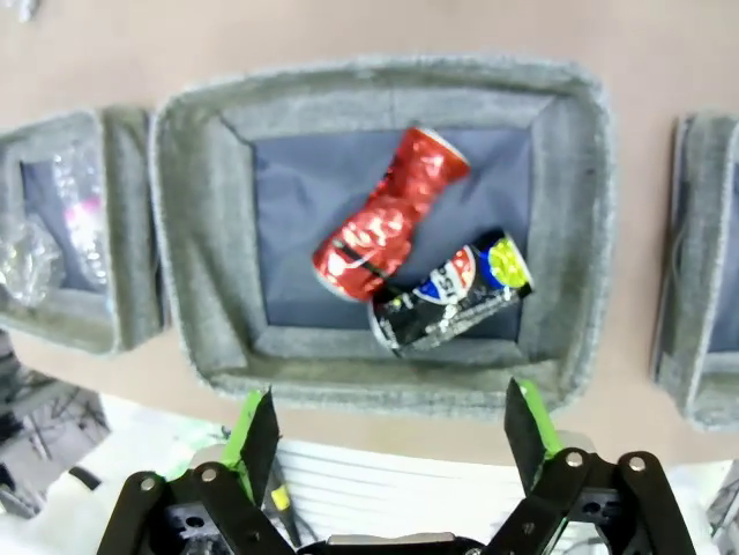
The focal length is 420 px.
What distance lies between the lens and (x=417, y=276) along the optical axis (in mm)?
315

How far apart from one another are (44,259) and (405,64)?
0.425m

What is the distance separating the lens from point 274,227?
1.084 ft

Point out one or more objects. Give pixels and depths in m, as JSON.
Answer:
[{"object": "Pepsi can", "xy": [456, 290], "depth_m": 0.270}, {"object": "red can", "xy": [387, 213], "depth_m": 0.267}]

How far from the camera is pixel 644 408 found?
307 mm

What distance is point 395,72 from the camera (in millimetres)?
222

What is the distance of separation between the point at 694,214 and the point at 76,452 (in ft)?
9.237

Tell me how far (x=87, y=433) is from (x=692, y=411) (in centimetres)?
250.2

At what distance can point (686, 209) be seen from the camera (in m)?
0.236

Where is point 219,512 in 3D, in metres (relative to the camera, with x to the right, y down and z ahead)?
(-0.033, 0.050, 0.080)

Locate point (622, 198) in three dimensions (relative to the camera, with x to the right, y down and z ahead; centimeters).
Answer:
(19.1, -6.6, 27.2)

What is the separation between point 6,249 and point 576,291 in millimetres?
594

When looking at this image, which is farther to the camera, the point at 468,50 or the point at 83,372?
the point at 83,372

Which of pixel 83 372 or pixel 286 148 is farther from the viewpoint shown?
pixel 83 372

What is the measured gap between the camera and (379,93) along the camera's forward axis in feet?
0.900

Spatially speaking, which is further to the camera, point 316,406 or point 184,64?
point 184,64

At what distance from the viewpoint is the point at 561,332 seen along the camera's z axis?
28.0cm

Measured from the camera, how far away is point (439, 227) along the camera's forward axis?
0.303m
